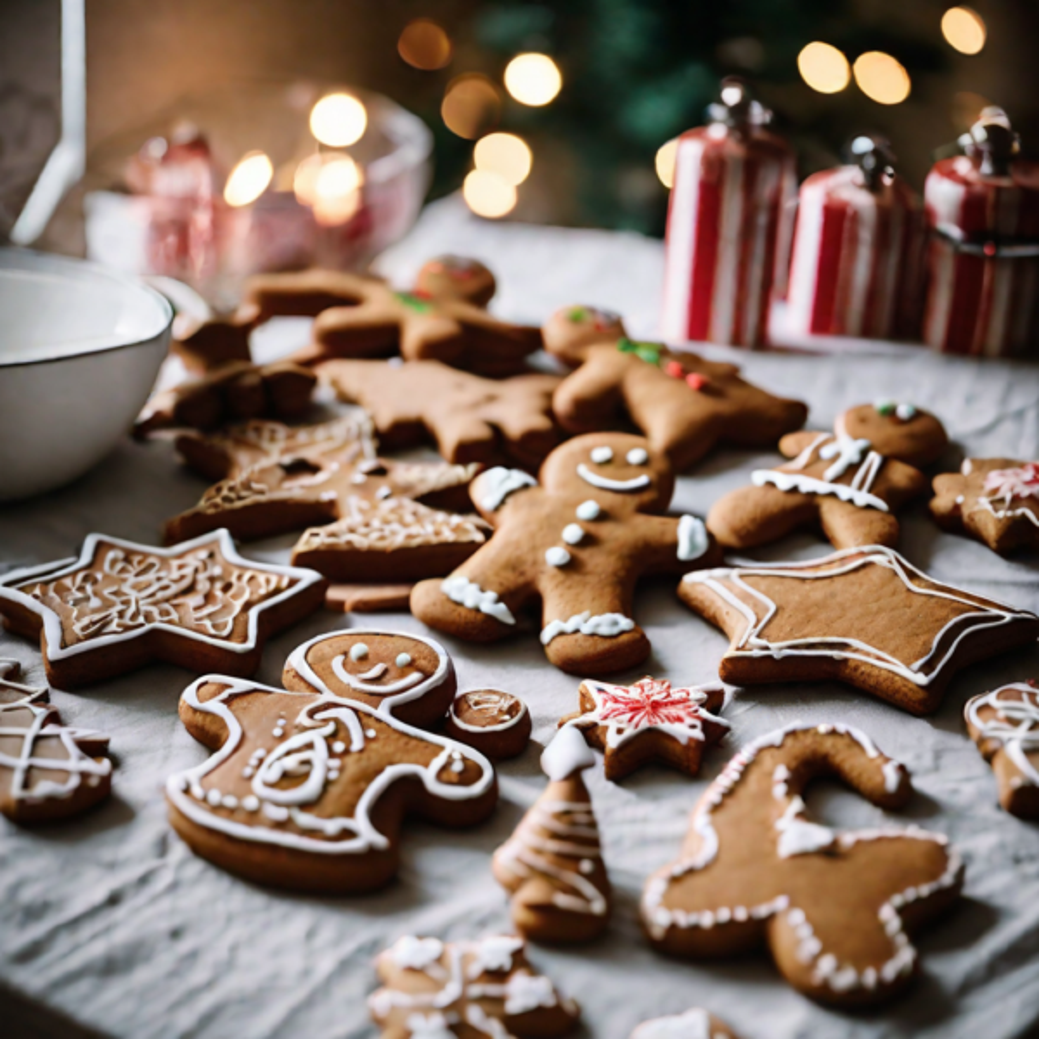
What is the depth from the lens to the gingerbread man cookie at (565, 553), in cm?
54.1
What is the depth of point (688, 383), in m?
0.639
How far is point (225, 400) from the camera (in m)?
0.643
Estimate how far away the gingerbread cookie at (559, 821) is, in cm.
41.8
